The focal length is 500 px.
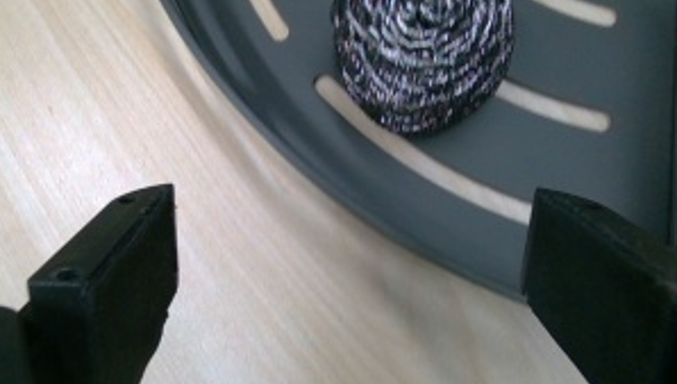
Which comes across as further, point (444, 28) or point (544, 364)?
point (544, 364)

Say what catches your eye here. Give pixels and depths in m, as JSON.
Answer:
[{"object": "tray", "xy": [616, 119], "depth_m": 0.189}]

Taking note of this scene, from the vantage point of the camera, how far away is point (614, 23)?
0.192 m

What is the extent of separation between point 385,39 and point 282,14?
60 mm

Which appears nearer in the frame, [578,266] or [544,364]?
[578,266]

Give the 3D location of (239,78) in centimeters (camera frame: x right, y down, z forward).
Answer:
(-3.9, -4.4, 18.9)

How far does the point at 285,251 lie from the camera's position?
0.186 metres

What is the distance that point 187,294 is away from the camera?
0.608 ft

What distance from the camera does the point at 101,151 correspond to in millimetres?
190

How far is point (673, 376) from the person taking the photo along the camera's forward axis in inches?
2.78

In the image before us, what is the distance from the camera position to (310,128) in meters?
0.188

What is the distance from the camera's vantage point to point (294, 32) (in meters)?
0.193

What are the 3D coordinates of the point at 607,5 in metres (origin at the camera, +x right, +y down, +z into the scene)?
(0.102, -0.071, 0.192)

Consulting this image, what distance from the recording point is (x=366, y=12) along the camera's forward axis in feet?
0.503

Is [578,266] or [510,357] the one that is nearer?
[578,266]

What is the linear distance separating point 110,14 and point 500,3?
151 millimetres

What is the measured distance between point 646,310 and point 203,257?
0.488ft

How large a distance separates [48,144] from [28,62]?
0.120ft
